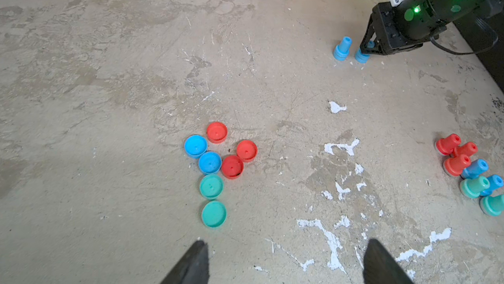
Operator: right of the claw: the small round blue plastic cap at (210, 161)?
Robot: Nope.
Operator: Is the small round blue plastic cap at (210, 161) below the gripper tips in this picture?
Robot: Nope.
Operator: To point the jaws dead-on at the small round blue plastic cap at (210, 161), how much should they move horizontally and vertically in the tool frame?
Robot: Left 9.3 centimetres, then down 10.9 centimetres.
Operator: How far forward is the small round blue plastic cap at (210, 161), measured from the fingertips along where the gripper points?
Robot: About 19.0 centimetres.
